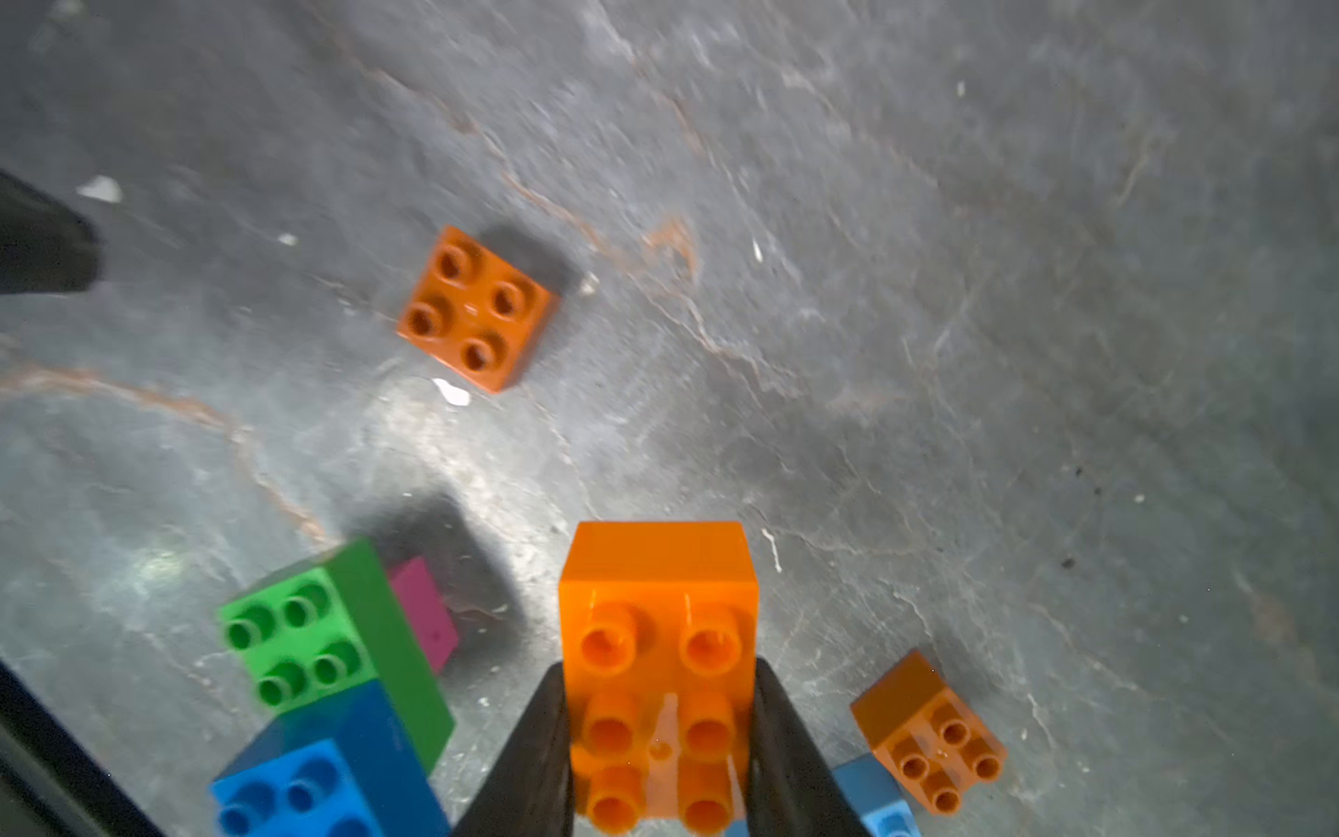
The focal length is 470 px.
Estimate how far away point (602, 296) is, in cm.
14.6
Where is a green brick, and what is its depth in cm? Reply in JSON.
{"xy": [318, 632], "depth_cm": 12.4}
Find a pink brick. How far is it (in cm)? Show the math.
Position in the image: (411, 579)
Edges: (403, 564), (448, 656)
Span in pixels = √((448 − 403)² + (656 − 564)²) = 102 px
True span ≈ 3.3 cm
Distance = focal length × true span ÷ span in pixels = 470 × 3.3 ÷ 102 = 15.2 cm
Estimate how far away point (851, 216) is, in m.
0.143
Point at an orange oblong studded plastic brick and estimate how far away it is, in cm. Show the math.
Position in the image: (932, 742)
Edges: (890, 771), (965, 704)
Span in pixels = √((965 − 890)² + (771 − 704)²) = 101 px
True span ≈ 3.1 cm
Distance = focal length × true span ÷ span in pixels = 470 × 3.1 ÷ 101 = 14.4 cm
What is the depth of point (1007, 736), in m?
0.171
